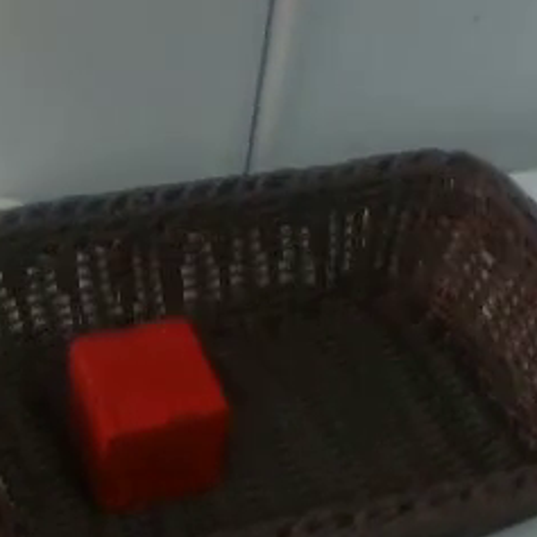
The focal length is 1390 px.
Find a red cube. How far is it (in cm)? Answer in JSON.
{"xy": [150, 408], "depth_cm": 51.7}
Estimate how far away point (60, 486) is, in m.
0.56
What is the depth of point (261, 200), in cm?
60.5
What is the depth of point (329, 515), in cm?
49.5
